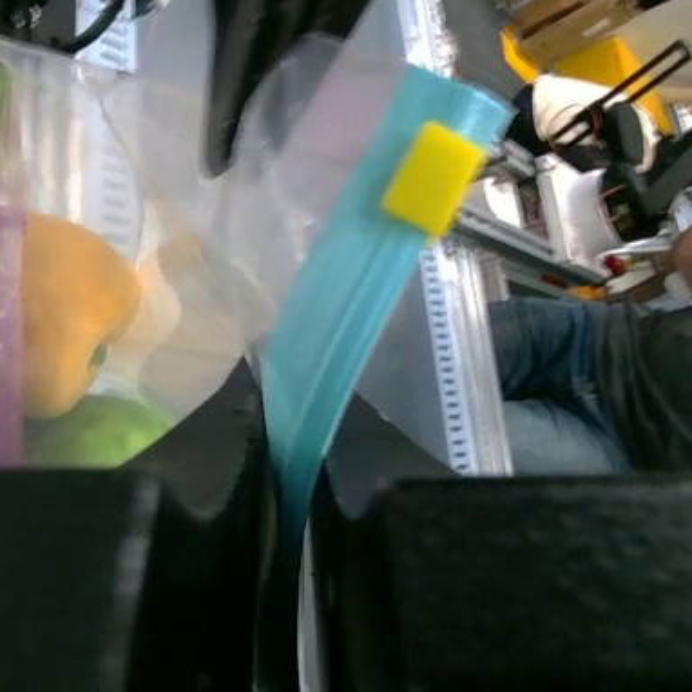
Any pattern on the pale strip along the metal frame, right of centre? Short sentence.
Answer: It has a regular row of small slot-like marks running along it.
Fingertips: closer than 9 centimeters to the zipper @ (334,312)? Format: JSON
Answer: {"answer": true}
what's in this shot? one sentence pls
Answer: A close-up of dark gripper fingers at a clear plastic bag's edge, with orange and green produce-like items to the left and a person in jeans in the background.
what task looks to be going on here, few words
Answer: Handling a zip-top plastic bag
